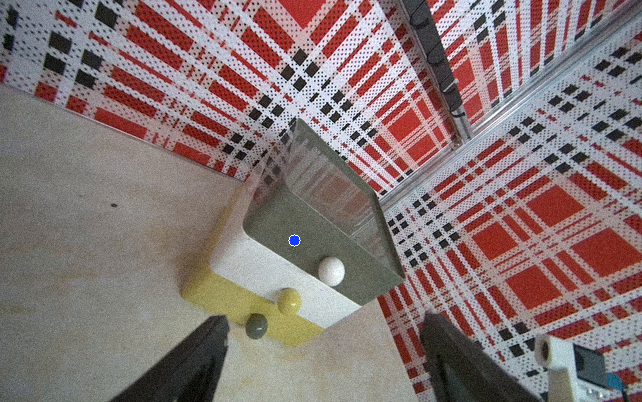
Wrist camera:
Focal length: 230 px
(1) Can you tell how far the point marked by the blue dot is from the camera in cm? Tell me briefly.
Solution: 22.5 centimeters, roughly.
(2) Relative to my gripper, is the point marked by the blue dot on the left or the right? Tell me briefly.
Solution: Left for the point marked by the blue dot.
